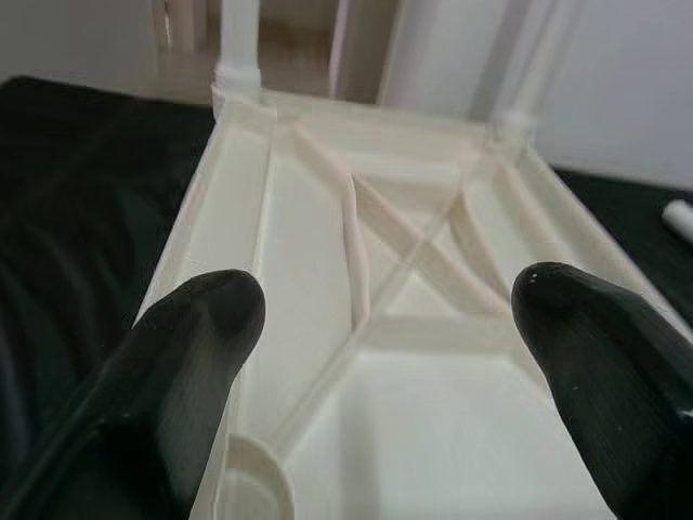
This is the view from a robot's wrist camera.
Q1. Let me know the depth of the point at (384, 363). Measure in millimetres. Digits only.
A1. 243

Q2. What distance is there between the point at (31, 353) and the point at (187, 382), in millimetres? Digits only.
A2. 230

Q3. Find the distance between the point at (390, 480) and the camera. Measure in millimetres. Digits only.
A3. 198

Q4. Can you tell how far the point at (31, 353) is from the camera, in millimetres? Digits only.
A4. 235

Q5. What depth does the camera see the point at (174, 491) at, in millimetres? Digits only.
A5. 62

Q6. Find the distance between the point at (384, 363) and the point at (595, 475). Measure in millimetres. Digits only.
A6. 172

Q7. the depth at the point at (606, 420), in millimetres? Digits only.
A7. 70

